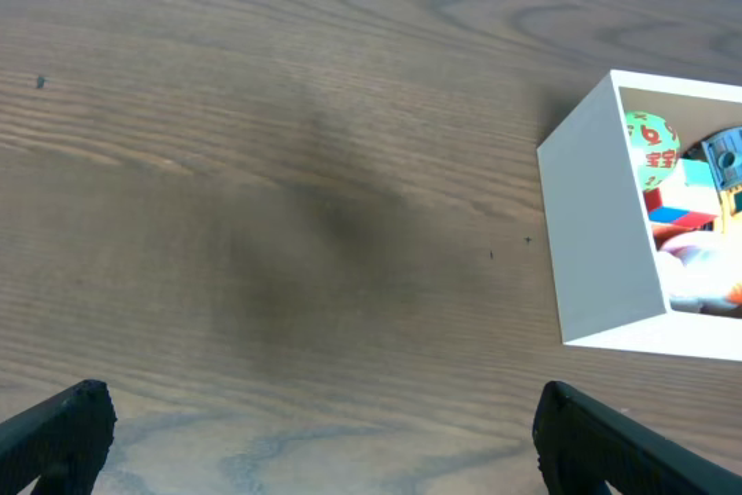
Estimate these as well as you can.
(1) camera to the colourful puzzle cube at (x=684, y=198) distance pls
Solution: 0.347 metres
(2) How far sideways must you move the gripper to be aligned with the colourful puzzle cube at (x=684, y=198)?
Solution: 0.290 metres to the right
(3) In this image, how far are the gripper's fingertips from the box at (x=617, y=314)?
Solution: 0.282 metres
